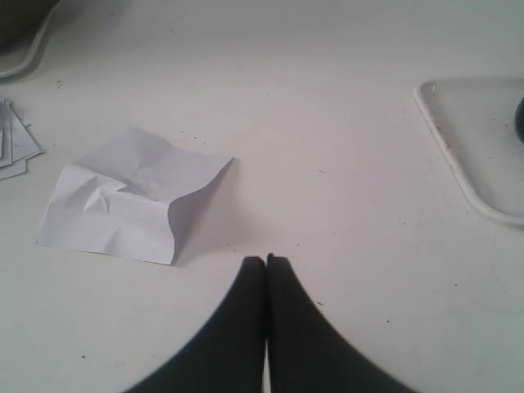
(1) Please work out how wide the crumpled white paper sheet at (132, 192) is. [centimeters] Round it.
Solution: about 11 cm
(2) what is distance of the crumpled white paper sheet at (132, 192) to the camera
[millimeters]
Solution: about 294 mm
